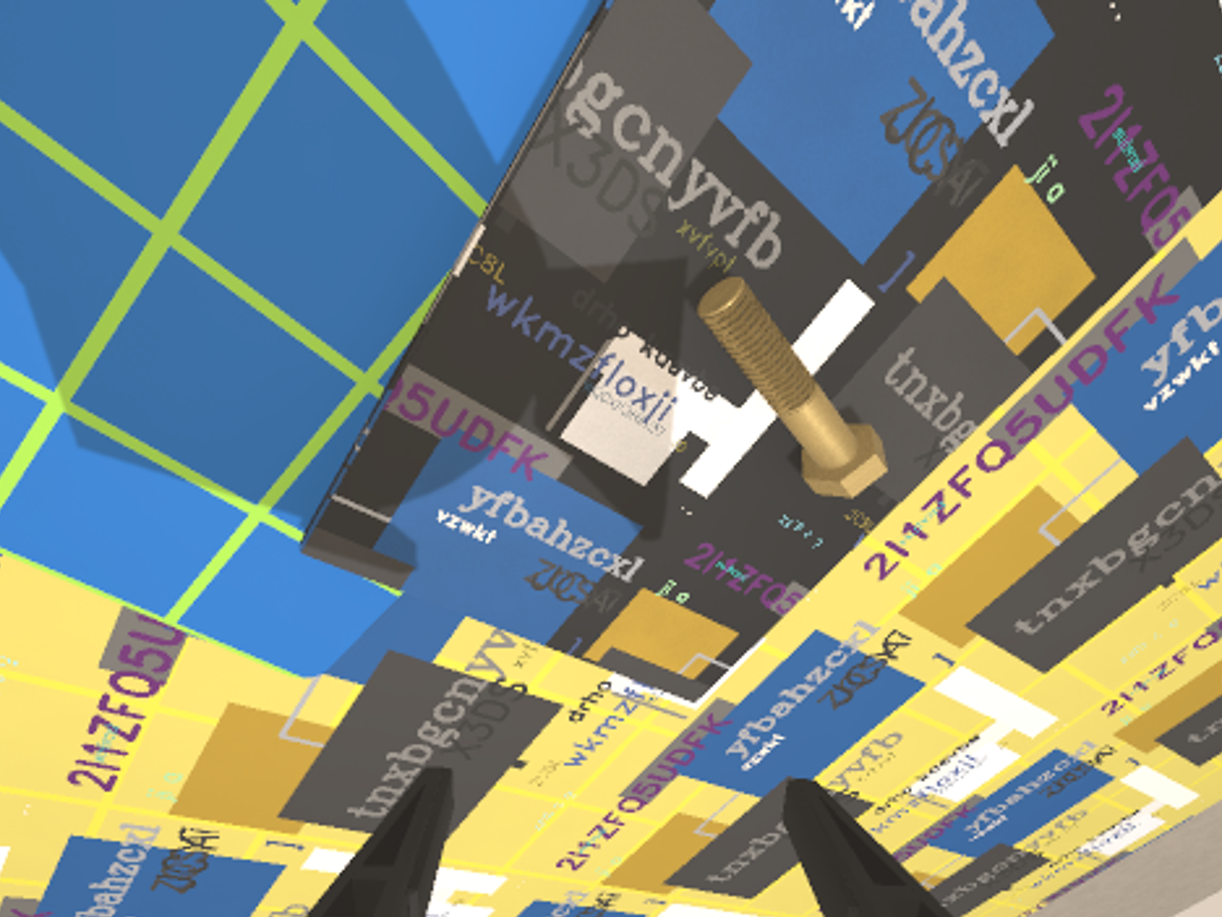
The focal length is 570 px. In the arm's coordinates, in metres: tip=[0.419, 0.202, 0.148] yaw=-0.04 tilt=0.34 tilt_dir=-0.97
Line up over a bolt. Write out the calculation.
Bolt: pixel (792, 393)
Spot straight below the gripper: (556, 573)
Offset right in the image ~ 0.055 m
Offset up in the image ~ 0.059 m
Image right, in the arm's axes = (cos(yaw), sin(yaw)) = (cos(-0.04), sin(-0.04)) = (0.999, -0.040)
Image up, in the arm's axes = (-sin(yaw), cos(yaw)) = (0.040, 0.999)
Move = offset right * image right + offset up * image up = 0.055 * (0.999, -0.040) + 0.059 * (0.040, 0.999) = (0.057, 0.057) m
Target = tip + move = (0.419, 0.202) + (0.057, 0.057) = (0.476, 0.259) m
Distance to move = sqrt(0.057**2 + 0.057**2) = 0.081 m
Already lined up (within 0.02 m)? 0.081 >= 0.02, so no
